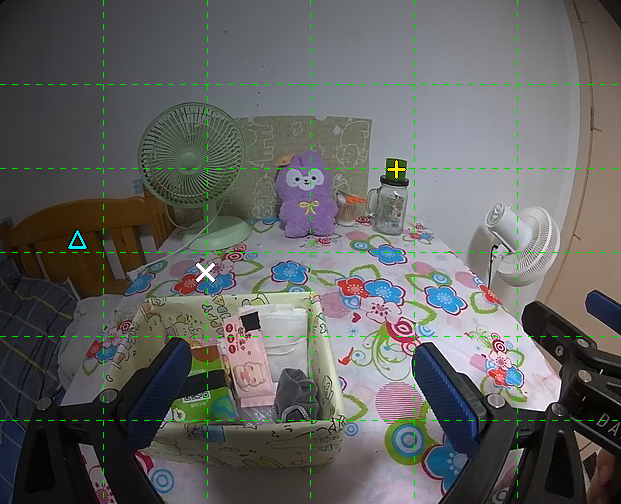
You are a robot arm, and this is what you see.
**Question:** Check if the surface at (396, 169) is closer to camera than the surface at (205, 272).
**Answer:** No.

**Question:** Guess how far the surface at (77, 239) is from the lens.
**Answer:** Approximately 64.5 centimetres.

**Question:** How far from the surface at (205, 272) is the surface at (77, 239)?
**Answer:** Looks like 60.9 centimetres.

